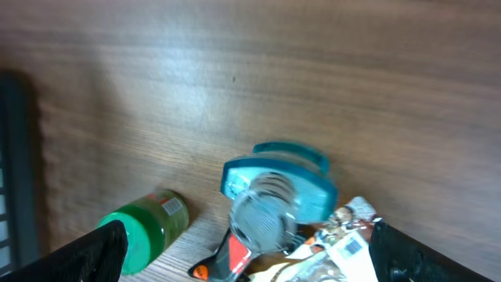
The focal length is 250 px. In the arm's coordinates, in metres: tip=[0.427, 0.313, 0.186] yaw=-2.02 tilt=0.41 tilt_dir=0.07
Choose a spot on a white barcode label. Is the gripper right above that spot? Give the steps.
White barcode label: at (173, 206)
Going straight down, the gripper lands at: (257, 213)
Offset right in the image ≈ -0.127 m
Offset up in the image ≈ -0.058 m (measured in the arm's xy plane; from this camera angle, the point appears above the landing spot)
Image right, in the arm's axes = (cos(yaw), sin(yaw)) = (cos(-2.02), sin(-2.02)) = (-0.434, -0.901)
Image up, in the arm's axes = (-sin(yaw), cos(yaw)) = (0.901, -0.434)
Move = offset right * image right + offset up * image up = -0.127 * (-0.434, -0.901) + (-0.058) * (0.901, -0.434) = (0.003, 0.140) m
Goal = tip + move = (0.427, 0.313) + (0.003, 0.140) = (0.430, 0.453) m
Distance to move = sqrt(0.003^2 + 0.140^2) = 0.140 m
Lined up (within 0.02 m)? 0.140 >= 0.02, so no
